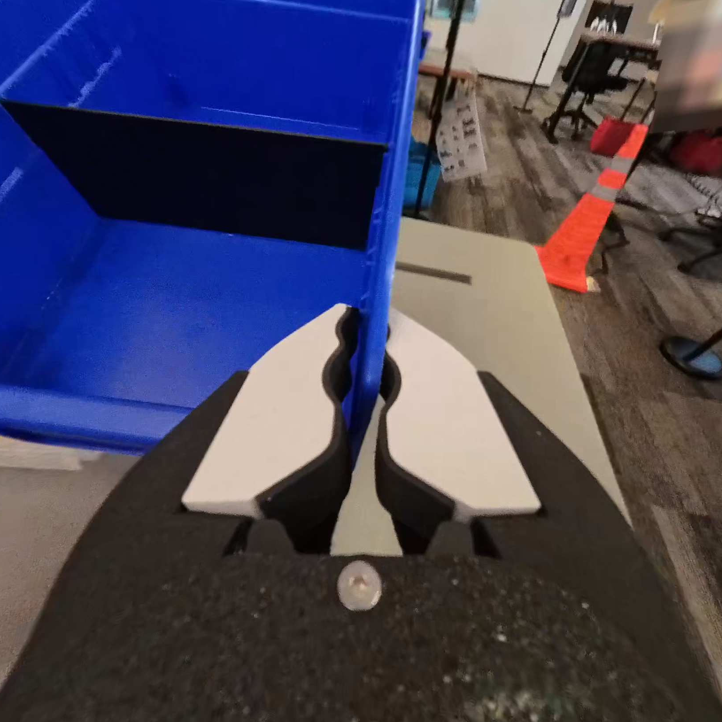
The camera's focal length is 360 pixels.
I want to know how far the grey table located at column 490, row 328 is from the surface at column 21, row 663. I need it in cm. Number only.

51.1

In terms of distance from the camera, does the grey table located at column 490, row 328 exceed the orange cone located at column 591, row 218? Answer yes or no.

no

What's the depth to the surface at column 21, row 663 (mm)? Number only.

48

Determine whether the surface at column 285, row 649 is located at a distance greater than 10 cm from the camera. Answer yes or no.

no

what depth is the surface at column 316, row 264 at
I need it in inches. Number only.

9.0

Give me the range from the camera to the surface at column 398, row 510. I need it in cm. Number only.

7.5

